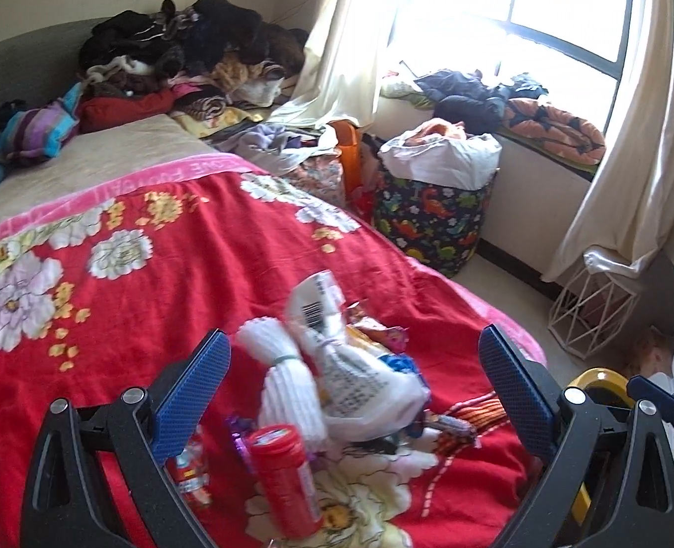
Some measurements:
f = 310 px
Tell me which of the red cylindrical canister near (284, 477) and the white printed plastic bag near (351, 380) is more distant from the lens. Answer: The white printed plastic bag.
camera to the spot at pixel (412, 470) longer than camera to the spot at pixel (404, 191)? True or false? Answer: False.
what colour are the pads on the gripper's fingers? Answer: Dark blue
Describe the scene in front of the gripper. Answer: A bed with a floral blanket has a small pile of items on it, including a printed plastic bag, a bundle of white strands and a cylindrical container. Clothes are heaped at the far end of the bed and on the windowsill. A patterned bag stuffed with fabric stands by the wall under the window.
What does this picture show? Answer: A gripper's view of a cluttered bedroom, with assorted items lying on a bed by a bright window.
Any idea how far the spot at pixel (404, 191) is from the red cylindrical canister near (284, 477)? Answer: 118.6cm.
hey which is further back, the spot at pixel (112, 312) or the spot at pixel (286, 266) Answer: The spot at pixel (286, 266).
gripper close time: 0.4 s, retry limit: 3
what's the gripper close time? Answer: The gripper close time is 0.4 s.
